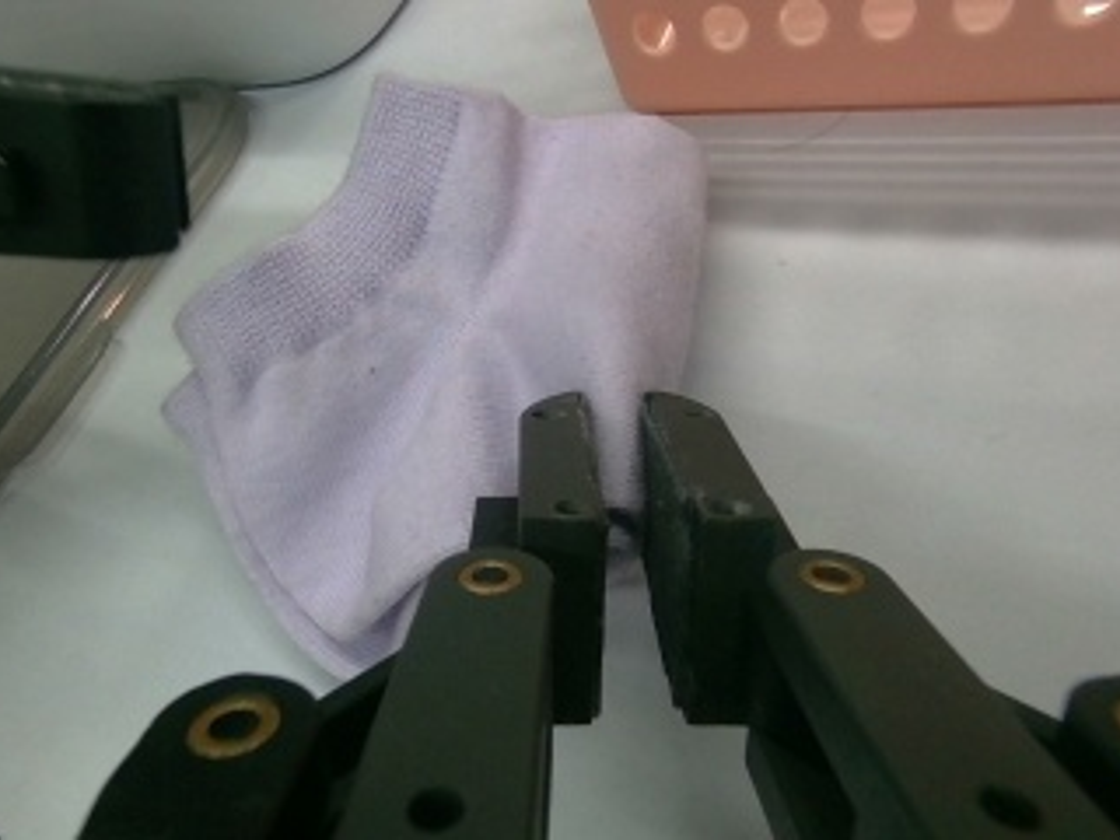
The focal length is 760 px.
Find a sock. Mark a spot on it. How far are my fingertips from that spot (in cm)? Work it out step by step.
Where the fingertips would meet: at (614, 464), depth: about 11.2 cm
Sock: at (477, 288), depth: about 11.6 cm
Ahead = object depth - fingertip depth = 11.6 - 11.2 = 0.4 cm
Right of the fingertips: about -2.1 cm
Down from the fingertips: about -2.7 cm
Straight-line distance = sqrt(ahead^2 + right^2 + down^2) = sqrt(0.4^2 + (-2.1)^2 + (-2.7)^2) = 3.4 cm
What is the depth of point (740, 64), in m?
0.155
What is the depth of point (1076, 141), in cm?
13.4
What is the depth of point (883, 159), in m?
0.147
